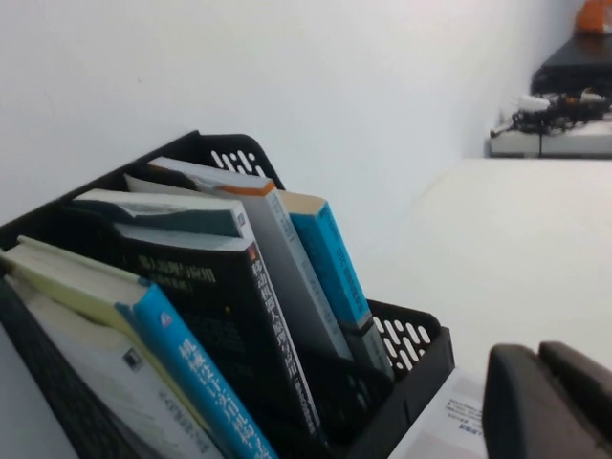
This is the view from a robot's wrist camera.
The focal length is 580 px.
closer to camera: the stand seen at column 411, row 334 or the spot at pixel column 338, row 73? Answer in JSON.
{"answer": "stand seen at column 411, row 334"}

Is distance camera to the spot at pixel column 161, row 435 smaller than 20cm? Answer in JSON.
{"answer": false}

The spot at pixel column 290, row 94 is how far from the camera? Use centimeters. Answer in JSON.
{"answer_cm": 70.1}

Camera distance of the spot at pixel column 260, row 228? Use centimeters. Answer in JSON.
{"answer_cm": 43.6}

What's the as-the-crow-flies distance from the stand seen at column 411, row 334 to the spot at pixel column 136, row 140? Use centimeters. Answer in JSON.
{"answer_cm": 31.7}

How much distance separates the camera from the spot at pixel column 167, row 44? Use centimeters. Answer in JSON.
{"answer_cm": 56.5}

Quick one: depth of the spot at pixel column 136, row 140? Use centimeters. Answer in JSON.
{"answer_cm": 55.0}

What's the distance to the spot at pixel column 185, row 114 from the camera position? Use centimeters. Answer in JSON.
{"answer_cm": 59.0}

